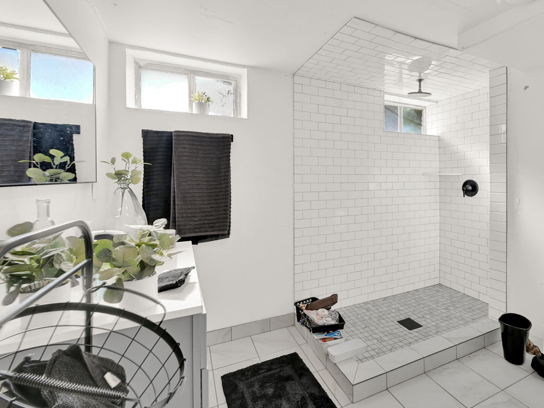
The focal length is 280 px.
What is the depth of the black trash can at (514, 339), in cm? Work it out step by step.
Edge pixels: (515, 313), (515, 365)
True size ≈ 37.7 cm
Size in pixels = 365 − 313 = 52 px
Distance = focal length × true size ÷ size in pixels = 280 × 37.7 ÷ 52 = 203.0 cm
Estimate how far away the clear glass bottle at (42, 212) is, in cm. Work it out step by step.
Edge pixels: (43, 198), (43, 228)
True size ≈ 9.9 cm
Size in pixels = 228 − 198 = 30 px
Distance = focal length × true size ÷ size in pixels = 280 × 9.9 ÷ 30 = 92.4 cm
